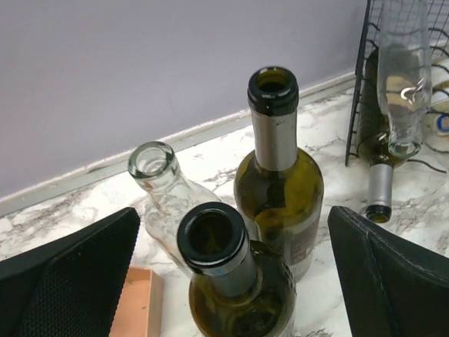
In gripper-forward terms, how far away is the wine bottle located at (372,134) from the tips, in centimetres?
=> That'd be 23.3 centimetres.
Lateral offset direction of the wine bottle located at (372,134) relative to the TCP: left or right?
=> That's right.
